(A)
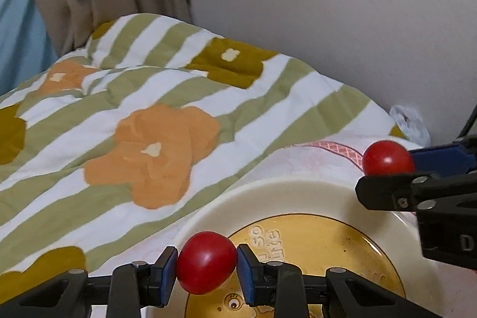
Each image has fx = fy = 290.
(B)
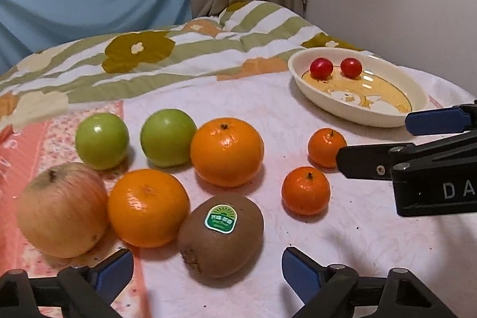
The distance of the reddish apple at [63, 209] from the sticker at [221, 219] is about 0.101 m.
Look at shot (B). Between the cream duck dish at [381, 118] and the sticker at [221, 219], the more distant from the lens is the cream duck dish.
